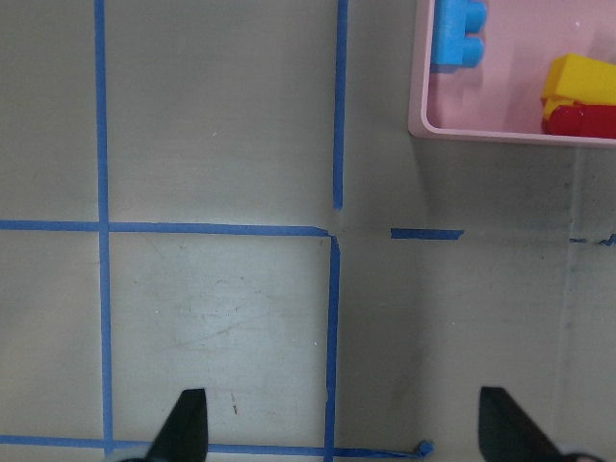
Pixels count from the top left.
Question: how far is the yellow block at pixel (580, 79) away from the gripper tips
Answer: approx 15.5in

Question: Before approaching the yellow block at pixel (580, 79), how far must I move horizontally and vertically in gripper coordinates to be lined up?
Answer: 9.2in right and 6.6in up

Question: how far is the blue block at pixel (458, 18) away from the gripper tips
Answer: approx 14.7in

